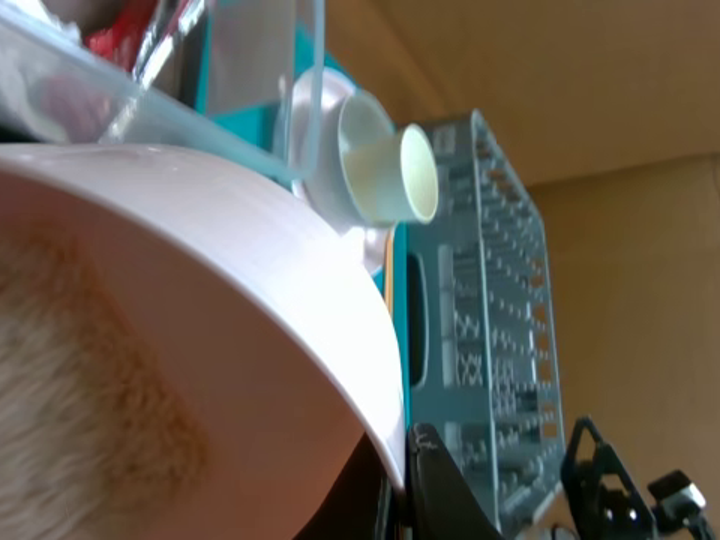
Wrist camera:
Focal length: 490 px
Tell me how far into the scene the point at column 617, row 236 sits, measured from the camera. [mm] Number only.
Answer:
1072
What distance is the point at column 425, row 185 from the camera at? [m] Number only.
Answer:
0.402
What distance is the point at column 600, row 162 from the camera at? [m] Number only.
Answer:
1.035
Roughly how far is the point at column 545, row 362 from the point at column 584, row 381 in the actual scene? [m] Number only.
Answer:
0.243
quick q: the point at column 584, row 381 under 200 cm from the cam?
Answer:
yes
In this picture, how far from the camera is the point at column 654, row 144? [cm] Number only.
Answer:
94.8
